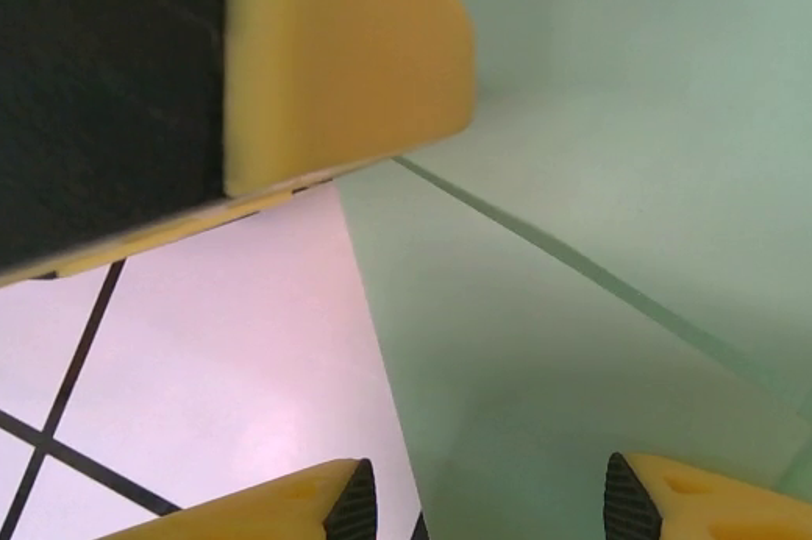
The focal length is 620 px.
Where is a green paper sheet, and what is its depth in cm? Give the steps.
Location: (528, 373)
Endpoints: (430, 532), (592, 281)
Span in the image = √((592 - 430)² + (532 - 281)²) = 299 px
True span ≈ 5.9 cm
Distance from the camera = focal length · true span / span in the image = 620 · 5.9 / 299 = 12.2 cm
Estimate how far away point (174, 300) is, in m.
0.15
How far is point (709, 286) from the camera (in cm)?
11.8
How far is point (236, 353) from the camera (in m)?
0.14
